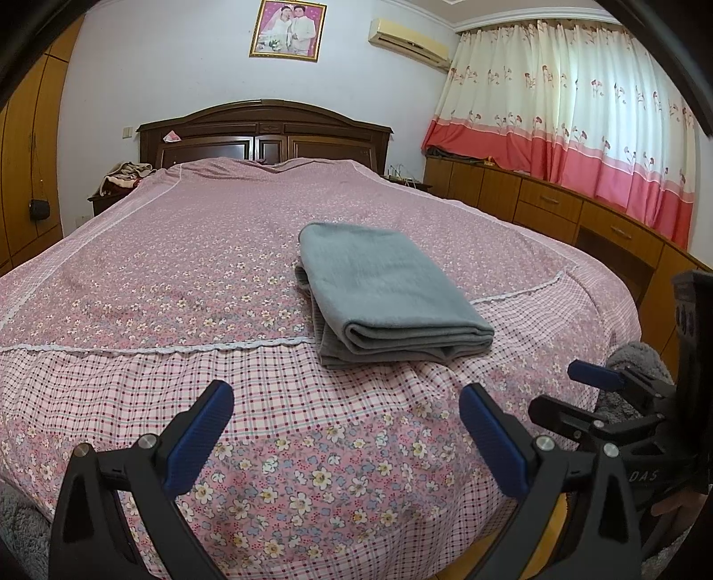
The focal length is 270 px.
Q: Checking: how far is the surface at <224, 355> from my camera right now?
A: 0.19 m
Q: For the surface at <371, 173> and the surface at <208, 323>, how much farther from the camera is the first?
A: 1.68 m
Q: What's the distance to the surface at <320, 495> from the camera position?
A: 0.12 m
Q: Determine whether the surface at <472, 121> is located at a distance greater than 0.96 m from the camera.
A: yep
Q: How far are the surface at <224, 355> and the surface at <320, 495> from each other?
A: 0.12 m
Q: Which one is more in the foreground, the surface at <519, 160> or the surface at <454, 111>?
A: the surface at <519, 160>
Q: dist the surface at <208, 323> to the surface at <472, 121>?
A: 3.04 m
